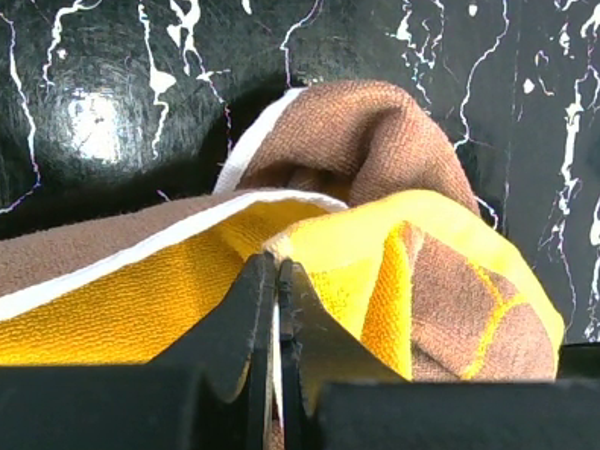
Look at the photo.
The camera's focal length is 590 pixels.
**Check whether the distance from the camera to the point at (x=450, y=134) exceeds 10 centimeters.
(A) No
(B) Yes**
B

